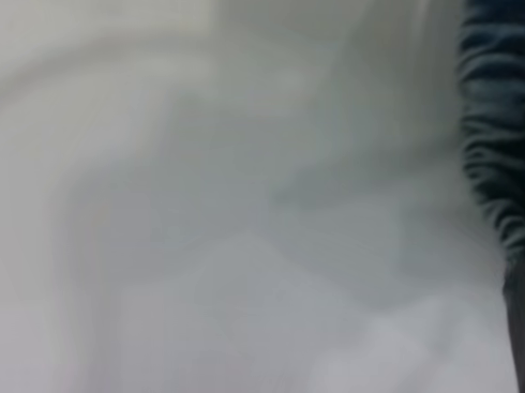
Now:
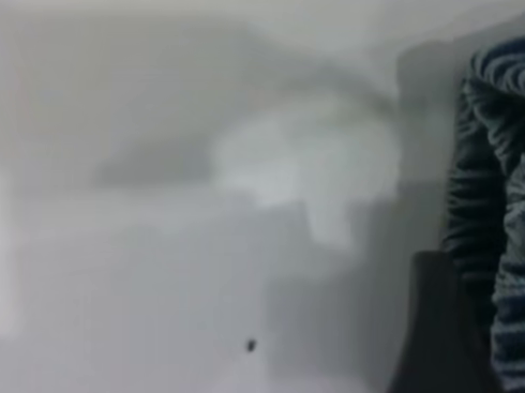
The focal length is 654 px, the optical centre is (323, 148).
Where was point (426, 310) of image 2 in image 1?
on the gripper
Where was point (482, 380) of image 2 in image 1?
on the gripper
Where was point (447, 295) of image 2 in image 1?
on the gripper
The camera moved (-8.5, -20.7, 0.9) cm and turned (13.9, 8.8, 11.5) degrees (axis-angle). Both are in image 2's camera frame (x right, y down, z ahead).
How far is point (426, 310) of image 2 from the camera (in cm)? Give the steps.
In image 1: it moves with the camera, so can't triangulate
Depth ≈ 10.2 cm
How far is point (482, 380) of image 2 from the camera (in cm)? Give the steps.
In image 1: it moves with the camera, so can't triangulate
Depth ≈ 8.3 cm
